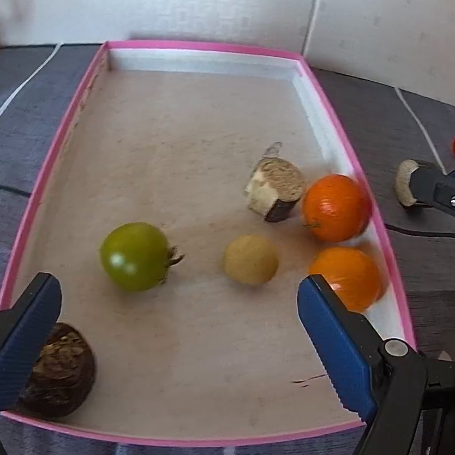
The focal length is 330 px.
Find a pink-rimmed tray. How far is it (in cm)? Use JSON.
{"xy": [164, 131], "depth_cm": 24.7}
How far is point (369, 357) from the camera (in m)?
0.064
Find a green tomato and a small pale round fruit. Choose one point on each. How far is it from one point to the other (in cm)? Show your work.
Green tomato: pixel (137, 255), depth ≈ 14.7 cm
Small pale round fruit: pixel (249, 257), depth ≈ 15.6 cm
Gap across the image ≈ 5.3 cm
Depth gap = 15.6 − 14.7 = 0.9 cm
Distance = √(gap across the image² + depth gap²) = √(5.3² + 0.9²) = 5.4 cm
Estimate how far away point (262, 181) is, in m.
0.185
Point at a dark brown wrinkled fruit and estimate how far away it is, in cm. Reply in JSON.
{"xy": [58, 388], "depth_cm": 10.8}
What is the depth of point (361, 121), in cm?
27.2
